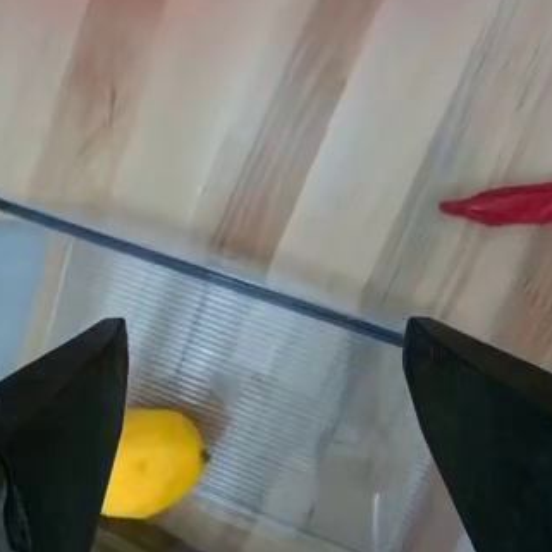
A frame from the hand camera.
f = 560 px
If the end effector travels 0.06 m straight along where it's pointed, does it stop short of the yellow fruit? Return a boolean.

true

Determine the left-right offset of the yellow fruit from the fingertips. Reply in plain English.

Approximately 0.04 m to the left.

